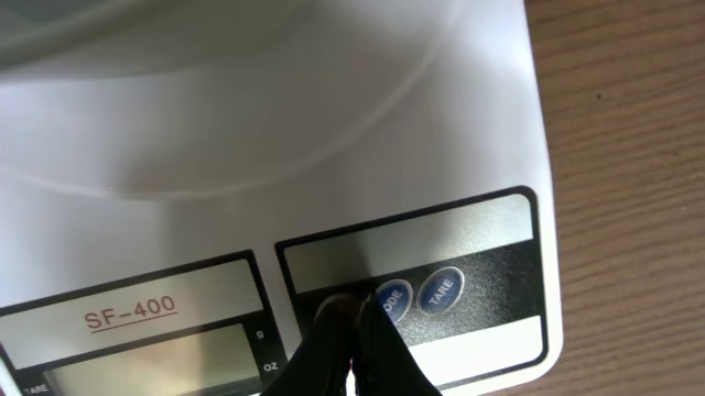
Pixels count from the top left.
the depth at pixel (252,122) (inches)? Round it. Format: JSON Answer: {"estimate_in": 3}
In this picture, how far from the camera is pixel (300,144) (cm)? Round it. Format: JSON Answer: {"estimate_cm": 9}
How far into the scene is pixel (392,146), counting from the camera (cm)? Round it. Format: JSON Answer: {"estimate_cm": 9}
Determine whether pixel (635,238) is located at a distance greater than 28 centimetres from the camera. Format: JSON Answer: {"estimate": false}
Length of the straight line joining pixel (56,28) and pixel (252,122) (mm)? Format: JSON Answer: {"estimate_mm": 50}
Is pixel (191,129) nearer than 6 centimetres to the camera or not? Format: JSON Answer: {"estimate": false}
